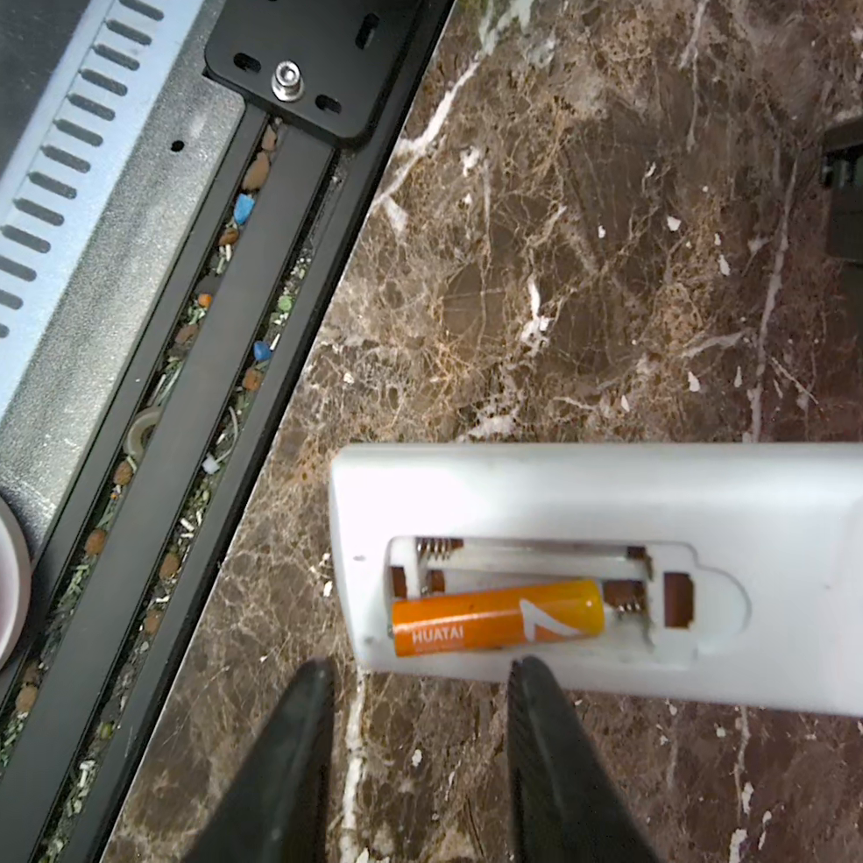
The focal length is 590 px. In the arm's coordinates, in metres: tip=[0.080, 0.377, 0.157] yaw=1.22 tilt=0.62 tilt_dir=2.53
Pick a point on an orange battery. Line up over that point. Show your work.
Orange battery: pixel (490, 619)
Spot straight below the gripper: (384, 634)
Gap right in the image ≈ 0.021 m
Gap up in the image ≈ 0.004 m
Image right, in the arm's axes = (cos(yaw), sin(yaw)) = (cos(1.22), sin(1.22)) = (0.344, 0.939)
Image up, in the arm's axes = (-sin(yaw), cos(yaw)) = (-0.939, 0.344)
Move = gap right * image right + gap up * image up = 0.021 * (0.344, 0.939) + 0.004 * (-0.939, 0.344) = (0.003, 0.021) m
Target = tip + move = (0.080, 0.377) + (0.003, 0.021) = (0.083, 0.398) m
Distance to move = sqrt(0.003^2 + 0.021^2) = 0.021 m
Lined up to begin with (within 0.02 m)? 0.021 >= 0.02, so no
